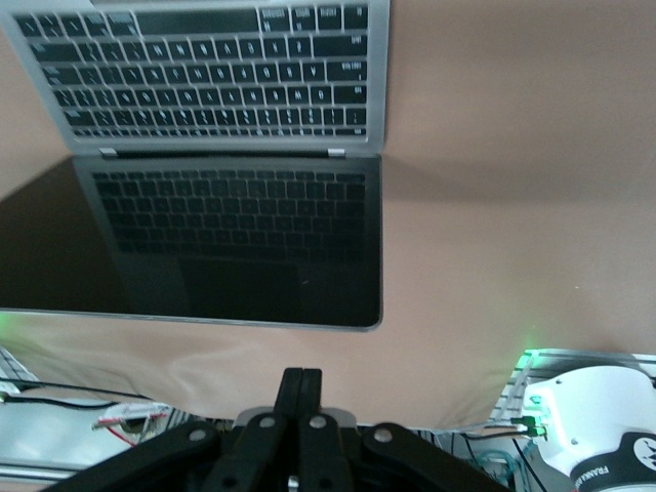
- Point to a laptop, then give the depth in cm.
- [226, 204], 30.0 cm
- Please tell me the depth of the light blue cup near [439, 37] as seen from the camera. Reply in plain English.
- I can't find the light blue cup in this picture.
